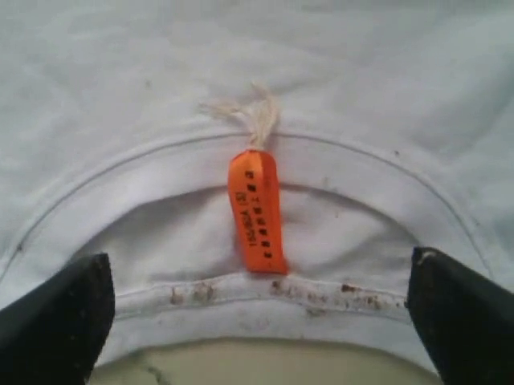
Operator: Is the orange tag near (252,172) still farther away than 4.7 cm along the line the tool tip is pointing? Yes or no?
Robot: no
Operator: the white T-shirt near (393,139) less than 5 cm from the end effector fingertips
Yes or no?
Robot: no
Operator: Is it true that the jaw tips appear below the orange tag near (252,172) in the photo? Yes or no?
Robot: Yes.
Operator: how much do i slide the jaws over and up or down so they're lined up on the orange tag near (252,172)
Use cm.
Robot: Just 0.3 cm to the left and 2.7 cm up.
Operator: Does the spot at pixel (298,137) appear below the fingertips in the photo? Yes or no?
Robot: No.
